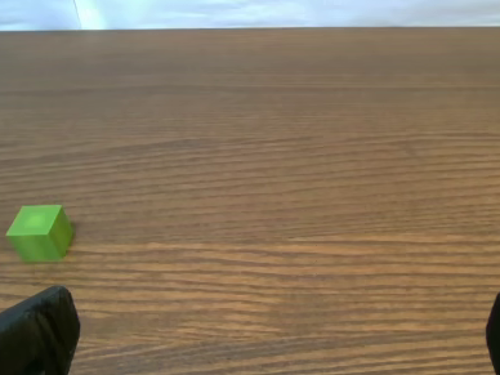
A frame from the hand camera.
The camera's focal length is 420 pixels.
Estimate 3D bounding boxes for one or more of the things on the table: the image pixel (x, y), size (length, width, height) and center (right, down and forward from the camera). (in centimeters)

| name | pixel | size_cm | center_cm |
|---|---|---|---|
| green cube | [44, 232] | [3.2, 2.9, 2.2] | [-13.8, 3.1, 29.2] |

